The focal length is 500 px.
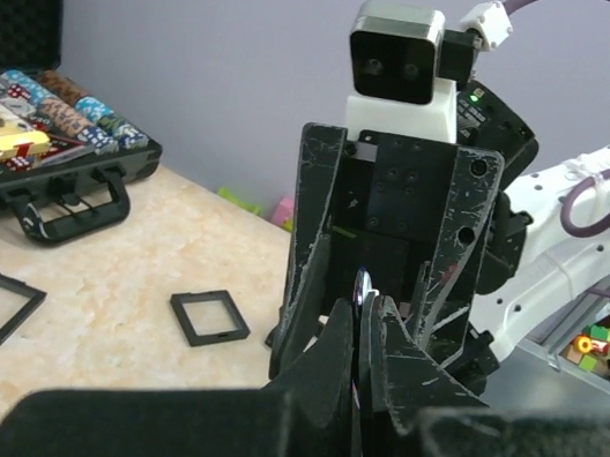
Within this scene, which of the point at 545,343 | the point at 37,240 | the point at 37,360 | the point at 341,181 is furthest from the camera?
the point at 545,343

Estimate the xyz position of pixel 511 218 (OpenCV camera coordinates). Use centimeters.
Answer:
(15.7, -0.8, 36.3)

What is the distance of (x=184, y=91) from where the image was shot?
2.635 ft

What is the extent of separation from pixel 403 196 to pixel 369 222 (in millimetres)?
22

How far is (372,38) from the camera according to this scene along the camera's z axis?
0.225 metres

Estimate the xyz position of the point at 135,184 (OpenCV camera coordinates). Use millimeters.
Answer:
(-234, -62, 736)

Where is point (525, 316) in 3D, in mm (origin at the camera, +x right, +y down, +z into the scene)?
(219, 88, 472)

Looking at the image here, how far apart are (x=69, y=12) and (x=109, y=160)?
0.288 m

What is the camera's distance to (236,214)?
77.9 centimetres

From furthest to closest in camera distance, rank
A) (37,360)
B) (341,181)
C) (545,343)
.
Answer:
1. (545,343)
2. (37,360)
3. (341,181)

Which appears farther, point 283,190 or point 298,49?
point 283,190

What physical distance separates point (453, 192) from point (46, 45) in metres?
0.732

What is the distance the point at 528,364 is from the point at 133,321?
593 mm

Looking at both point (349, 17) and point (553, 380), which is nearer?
point (349, 17)

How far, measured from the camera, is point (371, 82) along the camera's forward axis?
0.247 meters

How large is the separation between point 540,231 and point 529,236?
0.011m

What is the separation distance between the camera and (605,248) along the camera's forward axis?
1.470 feet

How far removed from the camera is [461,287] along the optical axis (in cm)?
22.6

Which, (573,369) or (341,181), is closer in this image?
(341,181)

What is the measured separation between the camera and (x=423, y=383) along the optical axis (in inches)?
3.17

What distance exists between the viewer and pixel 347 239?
0.837 ft

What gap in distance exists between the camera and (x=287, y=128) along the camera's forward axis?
79.1cm

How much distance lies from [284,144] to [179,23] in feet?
0.747
